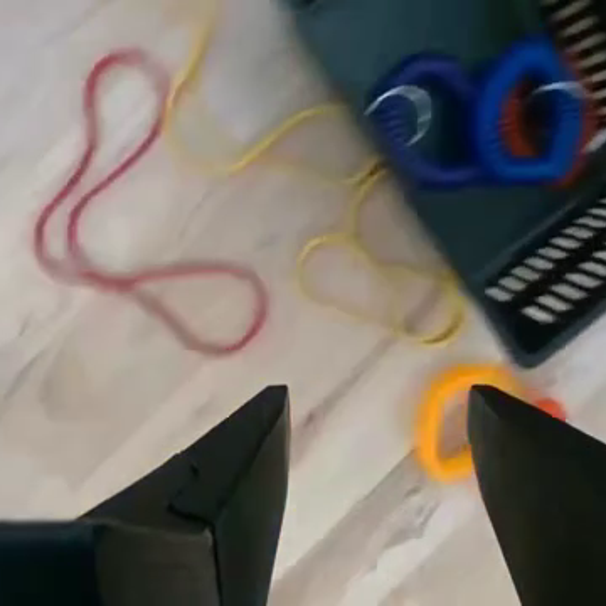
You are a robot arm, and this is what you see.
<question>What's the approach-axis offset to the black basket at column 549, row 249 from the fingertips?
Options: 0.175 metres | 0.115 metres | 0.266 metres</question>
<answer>0.115 metres</answer>
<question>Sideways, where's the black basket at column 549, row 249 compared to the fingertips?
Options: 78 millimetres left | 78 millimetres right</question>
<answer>78 millimetres right</answer>
